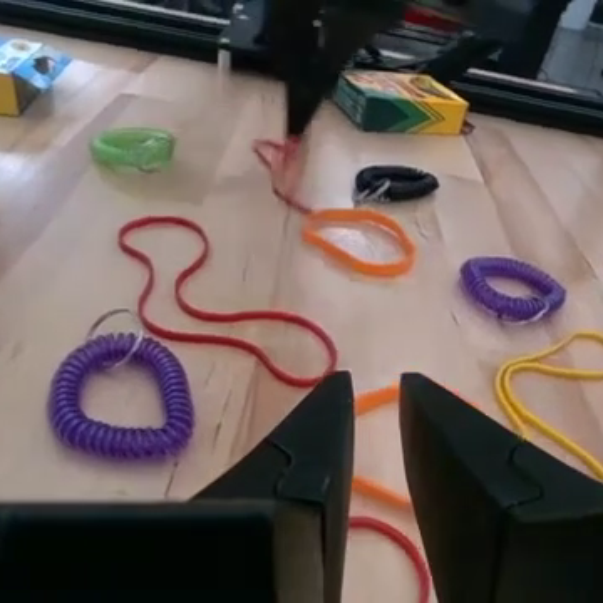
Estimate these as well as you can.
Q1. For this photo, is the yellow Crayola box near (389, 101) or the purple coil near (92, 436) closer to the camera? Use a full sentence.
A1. Of the yellow Crayola box near (389, 101) and the purple coil near (92, 436), the one in front from the camera's view is the purple coil.

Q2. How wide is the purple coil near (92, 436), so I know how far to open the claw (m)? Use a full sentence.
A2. The real width of the purple coil near (92, 436) is roughly 0.044 m.

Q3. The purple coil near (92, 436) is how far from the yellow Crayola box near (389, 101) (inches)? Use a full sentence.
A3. In the real scene, the yellow Crayola box near (389, 101) and the purple coil near (92, 436) are separated by 13.8 in, point to point.

